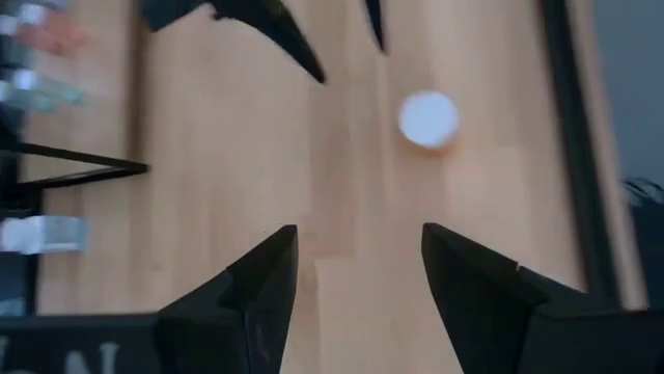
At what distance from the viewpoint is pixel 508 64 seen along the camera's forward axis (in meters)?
0.32

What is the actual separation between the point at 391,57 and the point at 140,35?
0.39 metres

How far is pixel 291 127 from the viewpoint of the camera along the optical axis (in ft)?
1.29

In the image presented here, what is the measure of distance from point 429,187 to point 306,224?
137mm

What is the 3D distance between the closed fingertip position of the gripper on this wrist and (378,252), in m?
0.24

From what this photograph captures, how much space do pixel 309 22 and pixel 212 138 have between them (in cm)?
18.9

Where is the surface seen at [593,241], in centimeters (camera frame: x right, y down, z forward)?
(21.4, 4.7, 26.9)

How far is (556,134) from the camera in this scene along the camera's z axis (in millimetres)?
296

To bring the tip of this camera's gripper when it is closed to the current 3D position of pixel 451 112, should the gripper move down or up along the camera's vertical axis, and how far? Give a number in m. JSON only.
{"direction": "up", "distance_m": 0.075}

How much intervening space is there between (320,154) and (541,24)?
249 millimetres

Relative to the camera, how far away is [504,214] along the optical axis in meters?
0.30

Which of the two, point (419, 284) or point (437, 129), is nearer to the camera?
point (437, 129)

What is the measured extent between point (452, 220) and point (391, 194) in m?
0.06

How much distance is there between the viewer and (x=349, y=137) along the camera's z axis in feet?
1.20

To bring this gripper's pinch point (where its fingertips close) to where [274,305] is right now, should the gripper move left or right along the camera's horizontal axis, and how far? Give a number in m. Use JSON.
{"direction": "left", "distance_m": 0.024}

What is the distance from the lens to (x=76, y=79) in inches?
18.63

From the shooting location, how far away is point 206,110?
1.447 ft

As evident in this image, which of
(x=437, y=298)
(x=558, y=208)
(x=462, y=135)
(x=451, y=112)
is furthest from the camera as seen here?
(x=462, y=135)

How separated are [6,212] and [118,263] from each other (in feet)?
0.68

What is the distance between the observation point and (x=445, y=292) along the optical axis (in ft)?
0.29

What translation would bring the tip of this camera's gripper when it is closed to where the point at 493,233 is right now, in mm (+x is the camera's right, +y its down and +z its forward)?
(138, 27, 196)

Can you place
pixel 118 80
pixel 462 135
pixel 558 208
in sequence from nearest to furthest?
pixel 558 208
pixel 462 135
pixel 118 80

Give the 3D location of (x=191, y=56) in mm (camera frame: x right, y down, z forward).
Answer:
(-195, -176, 463)

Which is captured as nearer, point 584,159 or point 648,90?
point 584,159

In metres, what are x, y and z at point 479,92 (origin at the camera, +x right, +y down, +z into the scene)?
(0.145, -0.088, 0.324)

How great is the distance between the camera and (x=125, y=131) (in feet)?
1.43

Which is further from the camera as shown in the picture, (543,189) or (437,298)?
(543,189)
